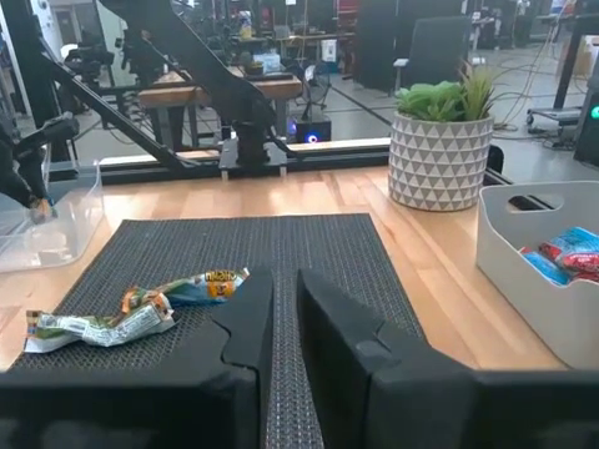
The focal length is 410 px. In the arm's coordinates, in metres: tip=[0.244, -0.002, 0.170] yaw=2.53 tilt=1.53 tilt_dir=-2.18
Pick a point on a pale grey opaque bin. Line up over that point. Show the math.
Pale grey opaque bin: at (589, 318)
Going straight down, the gripper lands: below the picture
Error right in the picture ≈ 0.220 m
Error up in the picture ≈ 0.139 m
Picture right, in the arm's axes = (cos(yaw), sin(yaw)) = (cos(2.53), sin(2.53)) = (-0.819, 0.574)
Picture up, in the arm's axes = (-sin(yaw), cos(yaw)) = (-0.574, -0.819)
Move = error right × picture right + error up × picture up = 0.220 × (-0.819, 0.574) + 0.139 × (-0.574, -0.819) = (-0.260, 0.012) m
New position = tip + move = (0.244, -0.002) + (-0.260, 0.012) = (-0.016, 0.010) m
Distance to move = √((-0.260)² + 0.012²) = 0.260 m
Lined up before moving (within 0.02 m)? 0.260 ≥ 0.02, so no
